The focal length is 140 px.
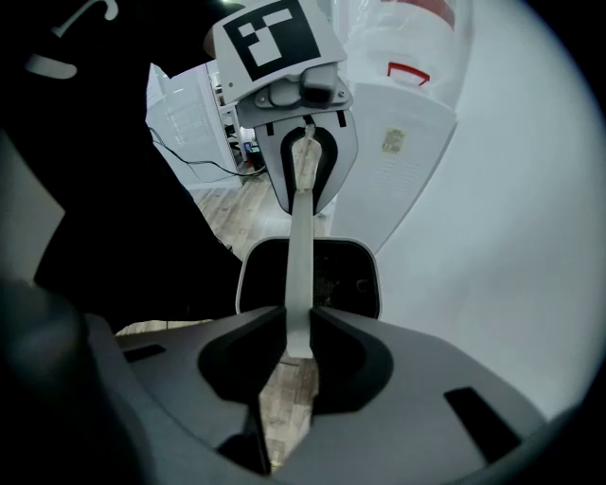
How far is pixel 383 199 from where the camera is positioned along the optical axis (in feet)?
1.50

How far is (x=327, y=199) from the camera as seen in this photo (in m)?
0.15

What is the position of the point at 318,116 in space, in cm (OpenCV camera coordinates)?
(1.5, -10.8, 10.2)

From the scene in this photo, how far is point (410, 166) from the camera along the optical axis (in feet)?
1.09

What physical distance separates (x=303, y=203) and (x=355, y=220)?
0.50 m

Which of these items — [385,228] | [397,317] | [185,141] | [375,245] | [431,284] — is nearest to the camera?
[431,284]

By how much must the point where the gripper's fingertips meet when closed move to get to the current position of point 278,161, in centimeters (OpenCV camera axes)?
(-1.6, -13.0, 2.3)

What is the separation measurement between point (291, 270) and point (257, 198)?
1.35 m

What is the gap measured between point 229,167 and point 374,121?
149.9 centimetres

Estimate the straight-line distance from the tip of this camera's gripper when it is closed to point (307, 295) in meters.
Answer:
0.01

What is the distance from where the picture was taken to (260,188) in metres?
1.42

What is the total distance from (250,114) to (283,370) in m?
0.94

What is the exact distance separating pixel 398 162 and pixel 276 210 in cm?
100.7

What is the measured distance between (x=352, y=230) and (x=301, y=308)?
59.7 cm

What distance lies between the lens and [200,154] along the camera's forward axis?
48.09 inches

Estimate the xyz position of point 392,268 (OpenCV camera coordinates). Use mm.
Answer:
(418, 135, 589)

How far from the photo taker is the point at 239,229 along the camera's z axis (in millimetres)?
1125

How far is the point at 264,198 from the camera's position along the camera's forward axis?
131.5 centimetres

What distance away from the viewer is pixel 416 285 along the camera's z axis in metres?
0.40

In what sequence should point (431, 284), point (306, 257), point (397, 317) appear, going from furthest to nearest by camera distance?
point (397, 317) > point (431, 284) > point (306, 257)

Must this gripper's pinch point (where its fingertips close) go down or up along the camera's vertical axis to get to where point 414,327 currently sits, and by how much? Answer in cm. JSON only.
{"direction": "down", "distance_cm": 24.1}

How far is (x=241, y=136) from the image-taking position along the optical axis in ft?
5.25

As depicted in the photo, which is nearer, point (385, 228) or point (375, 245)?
point (385, 228)

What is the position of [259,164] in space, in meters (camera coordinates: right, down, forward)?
(-0.483, -0.865, 1.507)

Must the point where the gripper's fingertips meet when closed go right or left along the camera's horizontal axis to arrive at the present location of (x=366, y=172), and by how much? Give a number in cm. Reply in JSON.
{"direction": "right", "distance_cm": 20.5}

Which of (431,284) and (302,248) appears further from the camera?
(431,284)
